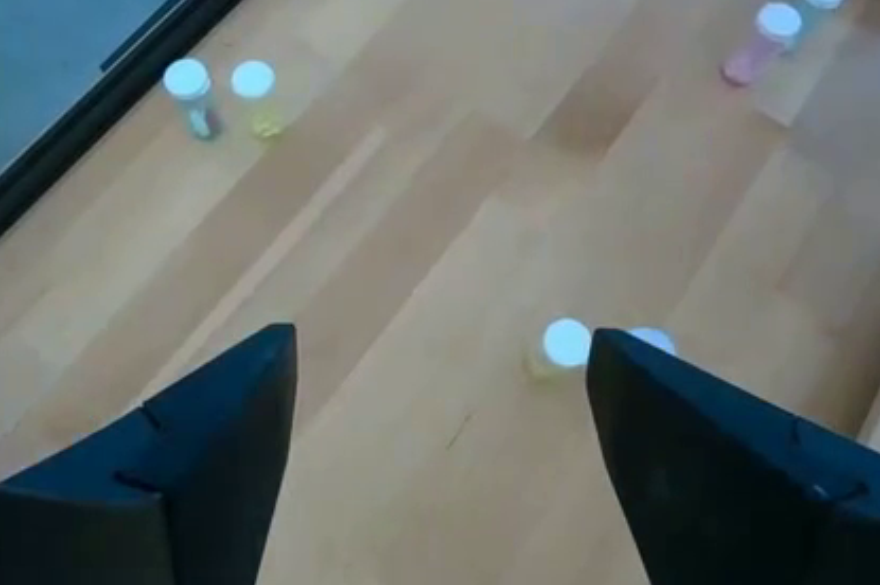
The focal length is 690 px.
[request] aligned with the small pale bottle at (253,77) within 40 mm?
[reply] No.
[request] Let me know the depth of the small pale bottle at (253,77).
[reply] 430 mm.
